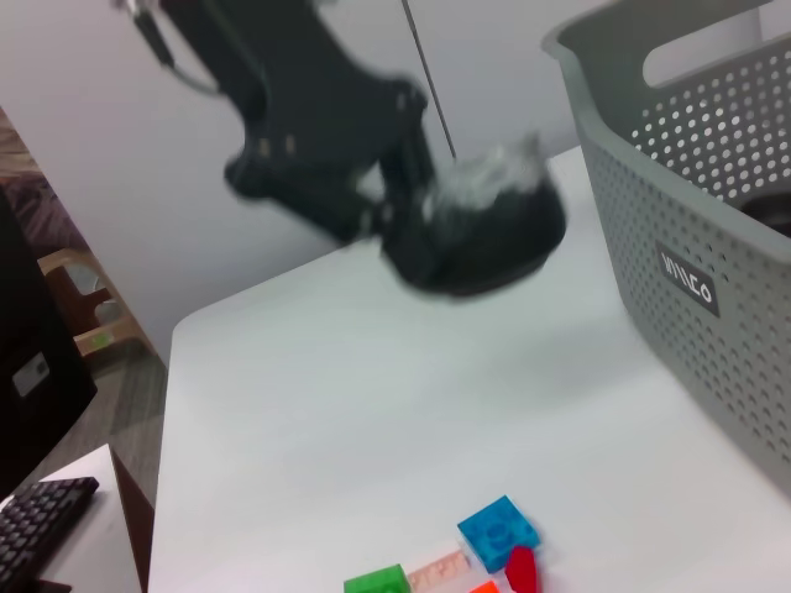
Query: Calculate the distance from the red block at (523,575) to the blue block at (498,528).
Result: ~3.5 cm
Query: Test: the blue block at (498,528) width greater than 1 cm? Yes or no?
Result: Yes
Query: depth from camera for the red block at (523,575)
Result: ~35.9 cm
